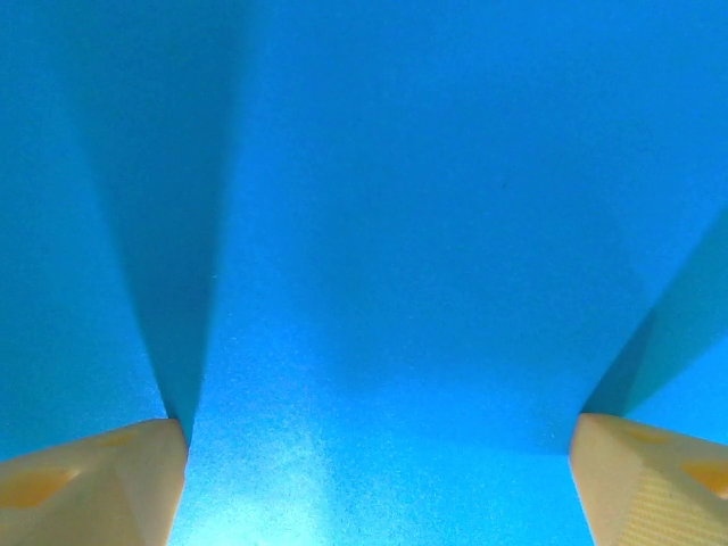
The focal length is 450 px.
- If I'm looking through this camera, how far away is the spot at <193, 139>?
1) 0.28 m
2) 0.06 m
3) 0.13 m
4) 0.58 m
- 2
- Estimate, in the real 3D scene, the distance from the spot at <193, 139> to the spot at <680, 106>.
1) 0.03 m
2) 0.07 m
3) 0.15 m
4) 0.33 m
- 2
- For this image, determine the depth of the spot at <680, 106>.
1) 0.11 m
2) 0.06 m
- 2
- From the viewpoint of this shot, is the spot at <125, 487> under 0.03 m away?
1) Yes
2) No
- 2
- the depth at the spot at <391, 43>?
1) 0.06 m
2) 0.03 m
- 1
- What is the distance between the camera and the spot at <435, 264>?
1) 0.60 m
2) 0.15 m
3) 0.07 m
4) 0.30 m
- 3
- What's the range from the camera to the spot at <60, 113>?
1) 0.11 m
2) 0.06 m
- 2
